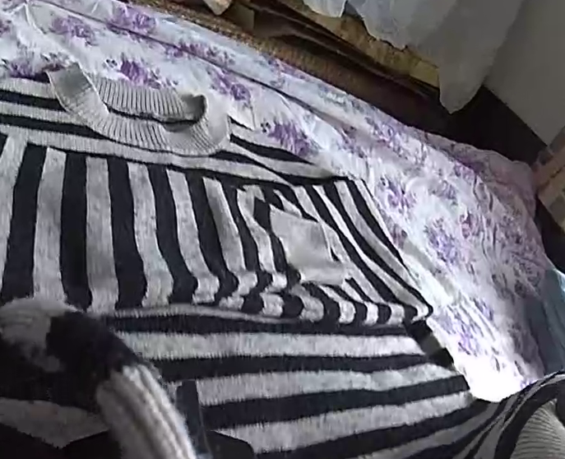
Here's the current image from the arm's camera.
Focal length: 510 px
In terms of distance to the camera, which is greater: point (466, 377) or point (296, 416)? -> point (466, 377)
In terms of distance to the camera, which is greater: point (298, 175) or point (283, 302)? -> point (298, 175)
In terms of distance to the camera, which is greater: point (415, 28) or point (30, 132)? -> point (415, 28)
